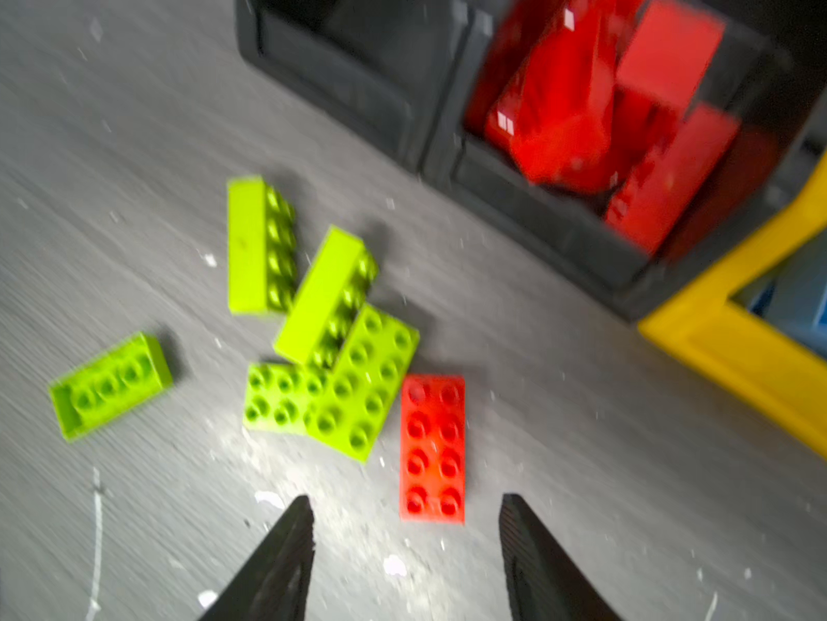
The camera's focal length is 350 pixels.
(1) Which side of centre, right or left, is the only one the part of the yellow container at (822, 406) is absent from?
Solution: Left
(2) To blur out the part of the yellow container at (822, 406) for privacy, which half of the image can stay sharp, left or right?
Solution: Left
